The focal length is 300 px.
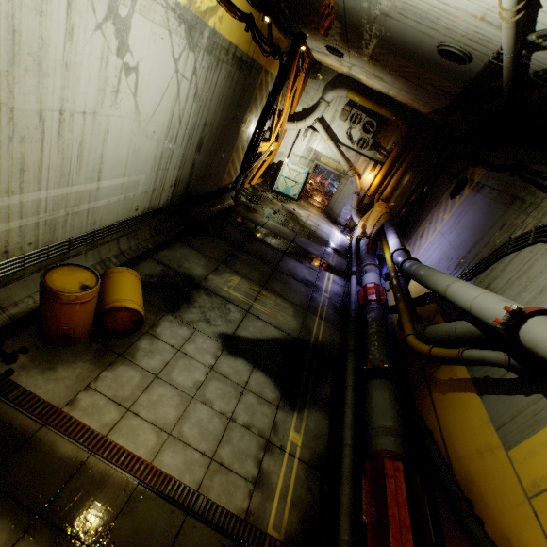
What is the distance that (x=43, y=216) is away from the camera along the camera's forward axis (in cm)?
498

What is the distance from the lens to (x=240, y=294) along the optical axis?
8414mm

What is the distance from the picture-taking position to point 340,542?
419 centimetres

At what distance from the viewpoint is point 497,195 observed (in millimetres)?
8538

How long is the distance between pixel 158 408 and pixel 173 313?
90.4 inches

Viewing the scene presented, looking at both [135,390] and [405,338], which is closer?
[135,390]

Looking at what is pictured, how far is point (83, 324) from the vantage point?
4928 millimetres

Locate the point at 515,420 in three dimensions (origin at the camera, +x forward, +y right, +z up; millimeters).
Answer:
(4688, 3662, -2225)

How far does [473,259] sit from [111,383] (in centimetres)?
870

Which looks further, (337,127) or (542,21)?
(337,127)

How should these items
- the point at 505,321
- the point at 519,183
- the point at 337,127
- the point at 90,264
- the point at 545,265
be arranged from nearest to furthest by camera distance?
the point at 505,321 < the point at 545,265 < the point at 90,264 < the point at 519,183 < the point at 337,127

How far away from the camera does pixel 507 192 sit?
8.13 metres

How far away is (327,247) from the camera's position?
14724mm

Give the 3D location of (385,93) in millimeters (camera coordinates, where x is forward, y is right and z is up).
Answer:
(16071, 5860, 9459)

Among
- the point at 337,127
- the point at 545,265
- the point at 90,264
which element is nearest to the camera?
the point at 545,265

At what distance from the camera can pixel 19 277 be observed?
514cm

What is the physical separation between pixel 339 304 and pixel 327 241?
18.4ft

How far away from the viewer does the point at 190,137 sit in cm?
817

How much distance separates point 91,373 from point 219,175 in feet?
28.6

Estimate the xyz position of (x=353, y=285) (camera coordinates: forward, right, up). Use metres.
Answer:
(11.53, 3.00, -0.45)

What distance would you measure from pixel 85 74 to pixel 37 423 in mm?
5010

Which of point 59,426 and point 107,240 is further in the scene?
point 107,240

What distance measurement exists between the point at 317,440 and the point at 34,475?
14.1ft
